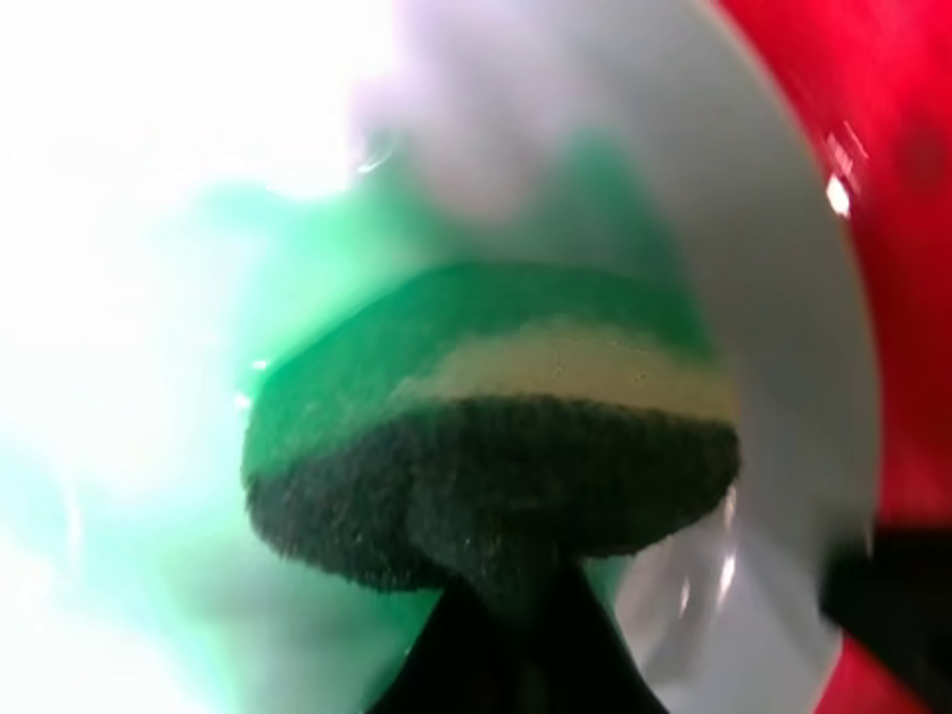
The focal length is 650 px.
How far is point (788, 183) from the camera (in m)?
0.099
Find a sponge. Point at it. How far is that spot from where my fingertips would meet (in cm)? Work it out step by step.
Where the fingertips would meet: pixel (515, 586), depth ~ 9.5 cm
Sponge: pixel (490, 437), depth ~ 7.5 cm
Ahead = object depth - fingertip depth = 7.5 - 9.5 = -2.0 cm
Right of the fingertips ~ -0.3 cm
Down from the fingertips ~ -2.5 cm
Total distance = sqrt(ahead**2 + right**2 + down**2) = sqrt((-2.0)**2 + (-0.3)**2 + (-2.5)**2) = 3.2 cm
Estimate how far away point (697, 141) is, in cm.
9.2
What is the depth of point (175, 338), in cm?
7.4
